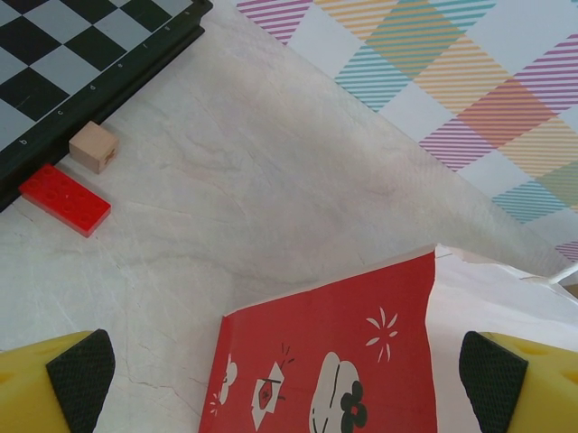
**Measuring x from the photo's centre, increasing to the left, is the wooden cube seen at [95, 147]'s horizontal error positive or negative?**
positive

**To keep the wooden cube seen at [95, 147] in the shot while discarding one half, right or left, which half goes?**
right

